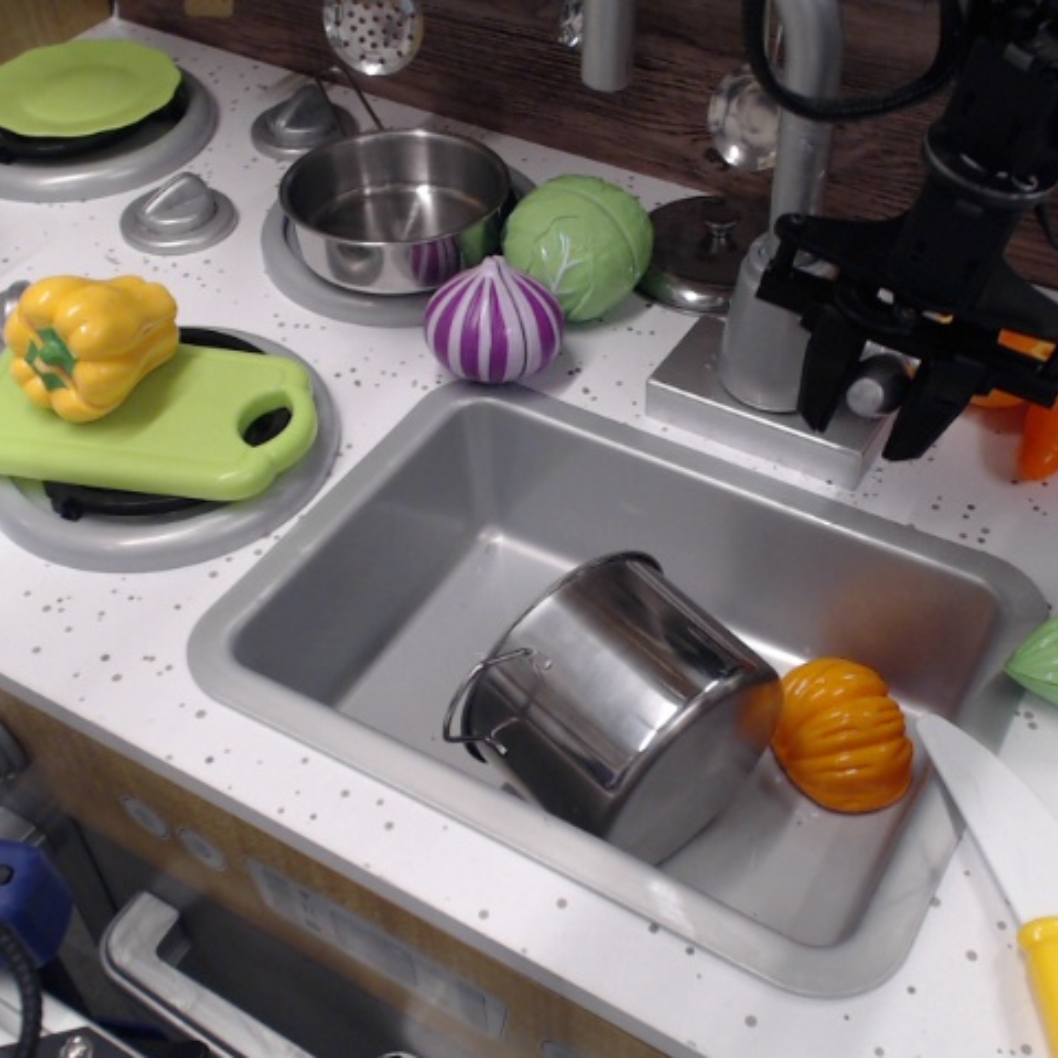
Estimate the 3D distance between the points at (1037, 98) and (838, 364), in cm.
10.8
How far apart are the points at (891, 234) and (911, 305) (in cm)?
3.0
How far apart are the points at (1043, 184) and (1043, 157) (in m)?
0.009
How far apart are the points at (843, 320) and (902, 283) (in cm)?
2.3
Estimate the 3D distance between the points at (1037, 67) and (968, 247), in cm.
5.8
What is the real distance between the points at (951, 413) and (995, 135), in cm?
9.7
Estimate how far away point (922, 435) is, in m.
0.444
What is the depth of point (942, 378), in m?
0.423
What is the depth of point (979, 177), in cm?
37.3
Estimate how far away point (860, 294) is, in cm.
42.2
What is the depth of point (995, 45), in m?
0.352
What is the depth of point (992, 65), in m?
0.355
